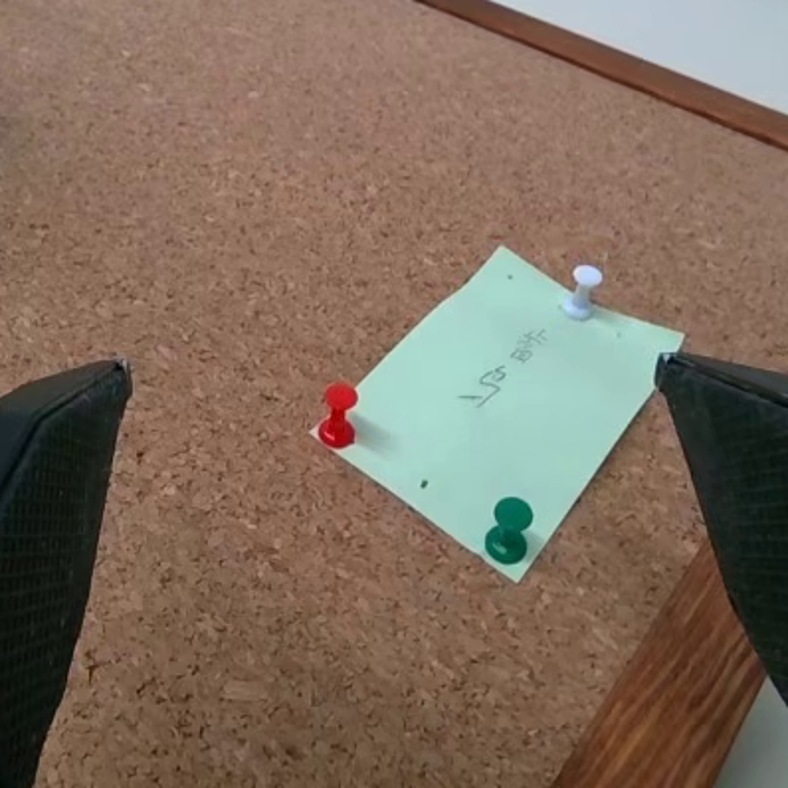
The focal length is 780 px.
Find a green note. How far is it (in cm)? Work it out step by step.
Pixel: (507, 406)
Edge pixels: (417, 326), (602, 461)
Apparent span = √((602 - 417)² + (461 - 326)²) = 229 px
Real span ≈ 4.9 cm
Distance from the camera = focal length · real span / apparent span = 780 · 4.9 / 229 = 16.7 cm
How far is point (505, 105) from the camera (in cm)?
25.0
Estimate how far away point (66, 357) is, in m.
0.172
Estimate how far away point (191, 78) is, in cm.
25.6
